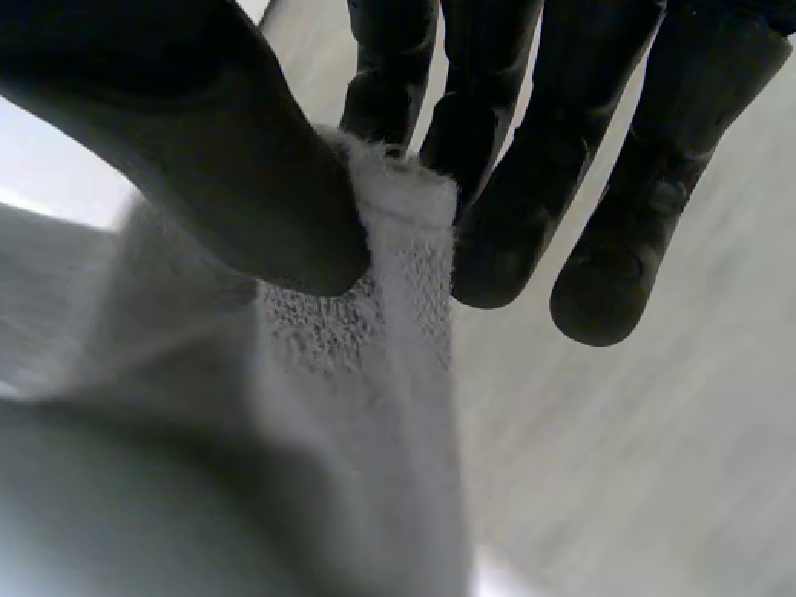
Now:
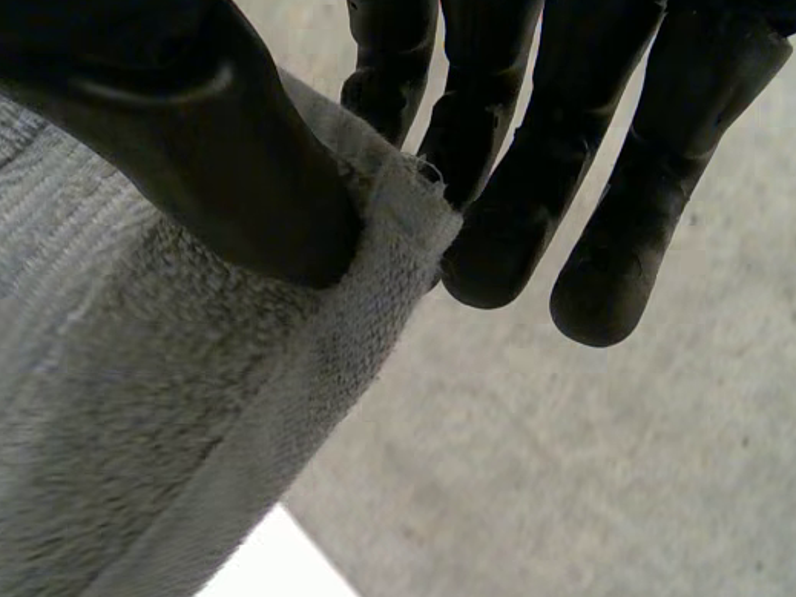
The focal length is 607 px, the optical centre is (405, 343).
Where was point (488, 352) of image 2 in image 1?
[785, 408]
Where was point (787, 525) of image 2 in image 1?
out of view
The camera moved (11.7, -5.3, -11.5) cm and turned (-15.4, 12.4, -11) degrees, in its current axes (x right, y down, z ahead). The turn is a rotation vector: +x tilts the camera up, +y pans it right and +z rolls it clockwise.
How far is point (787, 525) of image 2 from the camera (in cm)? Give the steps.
Match in image 1: out of view, so can't triangulate
Estimated depth ≈ 63.7 cm
